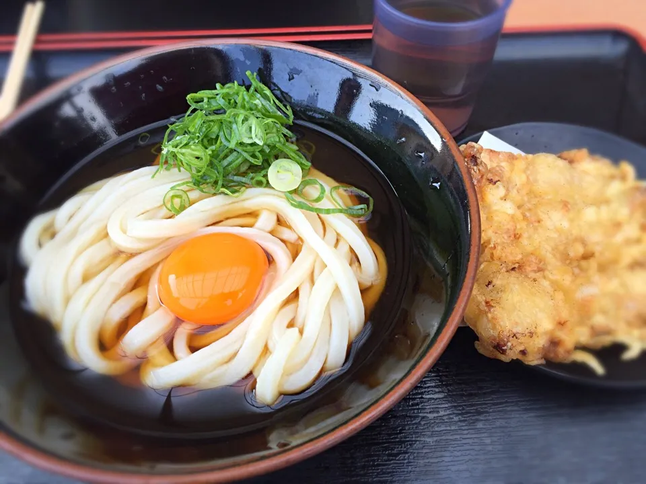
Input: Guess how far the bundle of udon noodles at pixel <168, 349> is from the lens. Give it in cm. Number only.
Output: 21.7
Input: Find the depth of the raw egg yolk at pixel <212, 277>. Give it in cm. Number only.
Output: 21.6
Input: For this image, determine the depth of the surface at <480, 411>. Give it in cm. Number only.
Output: 22.0
